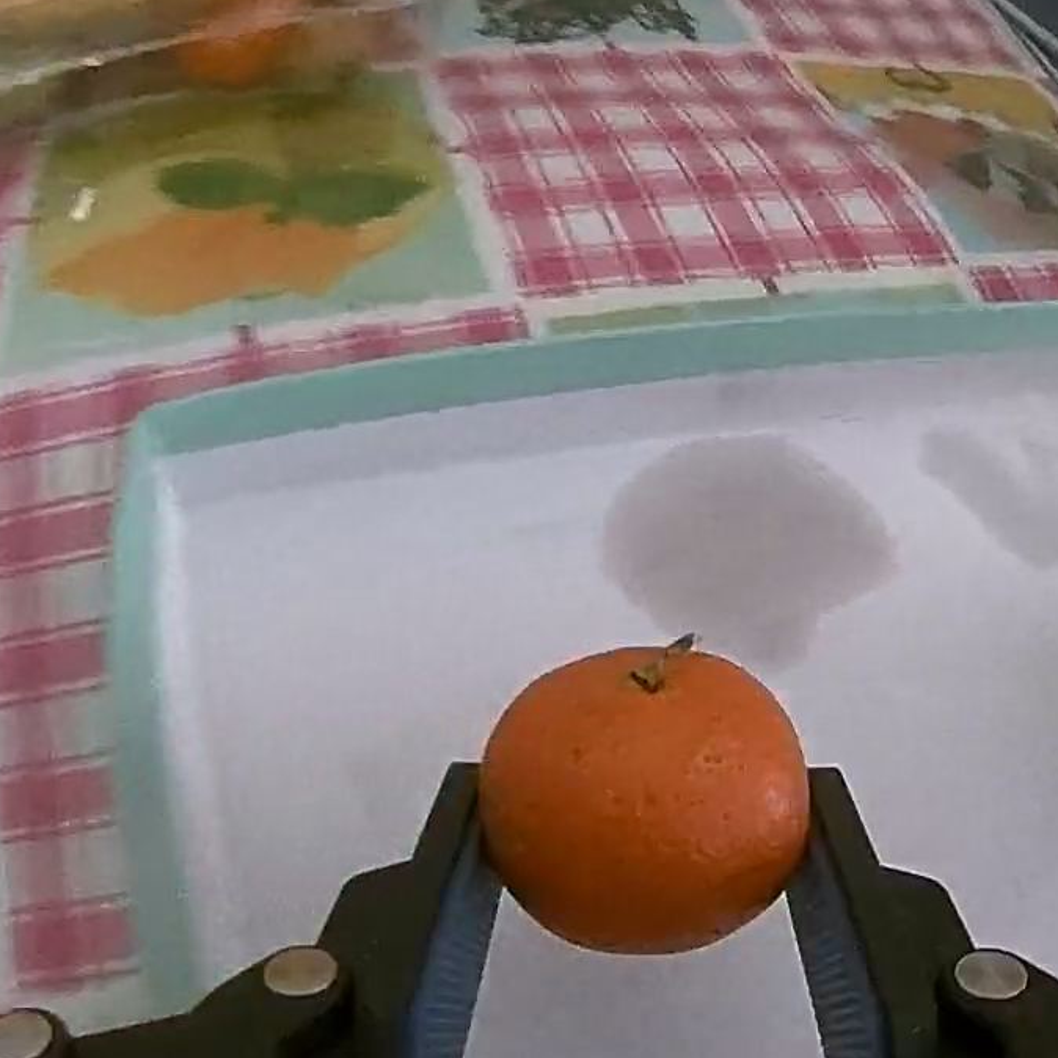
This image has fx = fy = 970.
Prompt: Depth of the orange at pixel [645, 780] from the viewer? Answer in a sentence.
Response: From where the picture was taken, the orange at pixel [645, 780] is about 0.094 meters away.

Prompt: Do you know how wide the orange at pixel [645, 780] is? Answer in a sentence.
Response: To fit around the orange at pixel [645, 780], the fingers should spread 0.035 meters.

